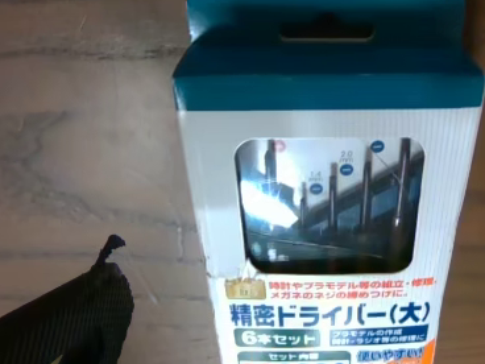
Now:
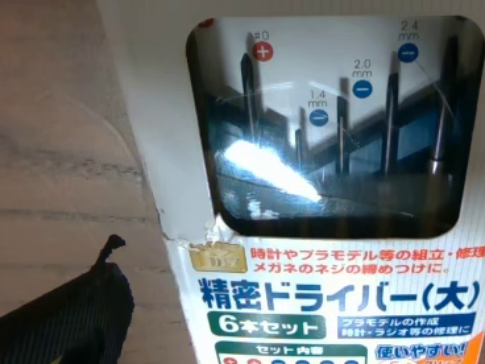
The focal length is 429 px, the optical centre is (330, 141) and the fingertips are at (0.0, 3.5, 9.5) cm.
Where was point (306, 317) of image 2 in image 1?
[306, 330]
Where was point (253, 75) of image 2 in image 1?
[273, 164]
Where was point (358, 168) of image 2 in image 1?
[344, 223]
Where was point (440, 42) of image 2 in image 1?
[399, 140]
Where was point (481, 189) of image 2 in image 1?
[427, 237]
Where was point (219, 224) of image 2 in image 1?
[248, 266]
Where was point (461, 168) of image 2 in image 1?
[413, 223]
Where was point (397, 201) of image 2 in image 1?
[370, 246]
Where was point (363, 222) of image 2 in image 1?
[347, 262]
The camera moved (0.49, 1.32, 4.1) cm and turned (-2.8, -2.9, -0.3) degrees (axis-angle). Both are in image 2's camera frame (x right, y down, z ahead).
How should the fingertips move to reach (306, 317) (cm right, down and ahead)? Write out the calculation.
In image 1: (306, 330)
Lens distortion: small
Corrected for the turn = (306, 330) rotated by (2.8, 2.9, 0.3) degrees = (327, 305)
Shift in x = 327 − 306 = 21 px
Pixels from centre = 327 − 330 = -3 px
Depth = (focal length × move right − pixels from centre × move ahead) ÷ shift = (429 × 0.49 − (-3) × 4.1) ÷ 21 = (210.21 − (-12.3)) ÷ 21 = 222.51 ÷ 21 = 10.6 cm
Right of the camera = (x − centre x) × depth ÷ focal length = (306 − 330) × 10.6 ÷ 429 = -0.6 cm
Down from the camera = (y − centre y) × depth ÷ focal length = (317 − 141) × 10.6 ÷ 429 = 4.3 cm
Offset = (right, down, depth) − fingertips = (-0.6, 4.3, 10.6) − (0.0, 3.5, 9.5) = (-0.6, 0.8, 1.1) cm
Would the fingertips close on that exact spot? maybe
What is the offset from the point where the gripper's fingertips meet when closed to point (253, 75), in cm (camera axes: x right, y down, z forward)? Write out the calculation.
In image 1: (273, 164)
Lens distortion: small
Corrected for the turn = (273, 164) rotated by (2.8, 2.9, 0.3) degrees = (295, 143)
Shift in y = 143 − 75 = 68 px
Pixels from centre = 143 − 141 = 2 px
Depth = (focal length × move down − pixels from centre × move ahead) ÷ shift = (429 × 1.32 − 2 × 4.1) ÷ 68 = (566.28 − 8.2) ÷ 68 = 558.08 ÷ 68 = 8.2 cm
Right of the camera = (x − centre x) × depth ÷ focal length = (253 − 330) × 8.2 ÷ 429 = -1.5 cm
Down from the camera = (y − centre y) × depth ÷ focal length = (75 − 141) × 8.2 ÷ 429 = -1.3 cm
Offset = (right, down, depth) − fingertips = (-1.5, -1.3, 8.2) − (0.0, 3.5, 9.5) = (-1.5, -4.8, -1.3) cm
Would the fingertips close on that exact spot? no
